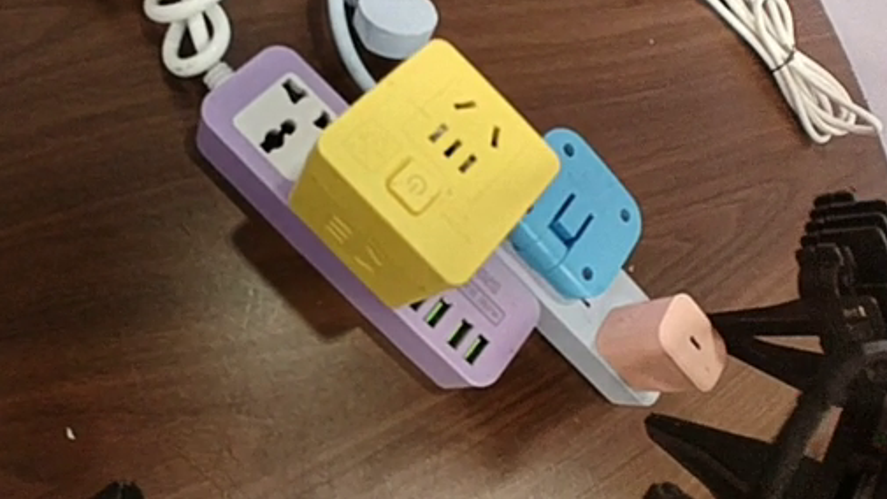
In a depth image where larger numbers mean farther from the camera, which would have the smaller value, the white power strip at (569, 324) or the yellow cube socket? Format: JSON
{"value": "the yellow cube socket"}

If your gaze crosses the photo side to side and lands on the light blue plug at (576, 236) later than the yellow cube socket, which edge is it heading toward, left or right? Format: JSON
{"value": "right"}

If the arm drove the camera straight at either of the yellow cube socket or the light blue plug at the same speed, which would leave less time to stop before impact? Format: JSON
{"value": "the yellow cube socket"}

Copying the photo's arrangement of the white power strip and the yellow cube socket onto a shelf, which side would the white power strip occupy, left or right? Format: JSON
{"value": "right"}

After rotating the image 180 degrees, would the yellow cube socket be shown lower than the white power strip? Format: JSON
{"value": "yes"}

